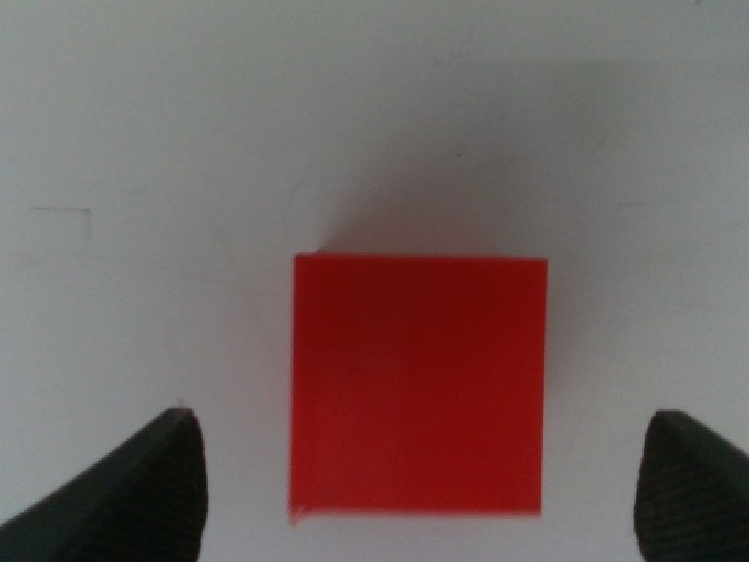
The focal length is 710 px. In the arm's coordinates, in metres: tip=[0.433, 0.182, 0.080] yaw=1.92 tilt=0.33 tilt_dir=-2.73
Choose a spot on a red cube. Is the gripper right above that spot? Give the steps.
Red cube: pixel (419, 386)
Where the gripper would land: (416, 429)
Offset right in the image ≈ 0.000 m
Offset up in the image ≈ 0.009 m
Image right, in the arm's axes = (cos(yaw), sin(yaw)) = (cos(1.92), sin(1.92)) = (-0.342, 0.940)
Image up, in the arm's axes = (-sin(yaw), cos(yaw)) = (-0.940, -0.342)
Move = offset right * image right + offset up * image up = 0.000 * (-0.342, 0.940) + 0.009 * (-0.940, -0.342) = (-0.008, -0.003) m
New position = tip + move = (0.433, 0.182) + (-0.008, -0.003) = (0.425, 0.179) m
Length of the move = sqrt((-0.008)^2 + (-0.003)^2) = 0.009 m
Lined up (within 0.02 m)? 0.009 < 0.02, so yes
